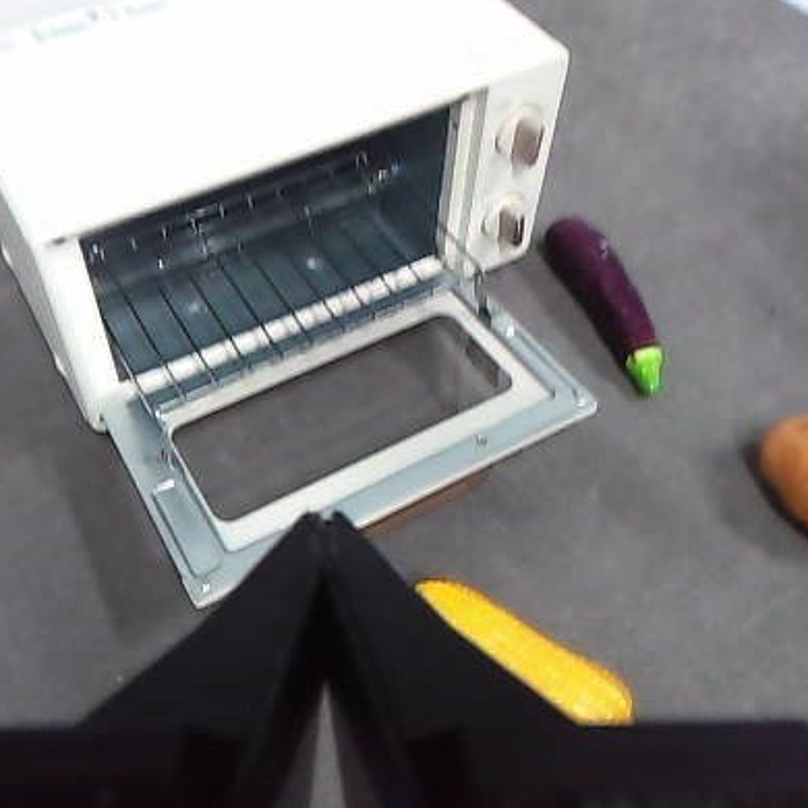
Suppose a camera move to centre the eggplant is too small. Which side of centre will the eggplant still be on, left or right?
right

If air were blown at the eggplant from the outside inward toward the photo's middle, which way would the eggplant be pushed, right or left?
left

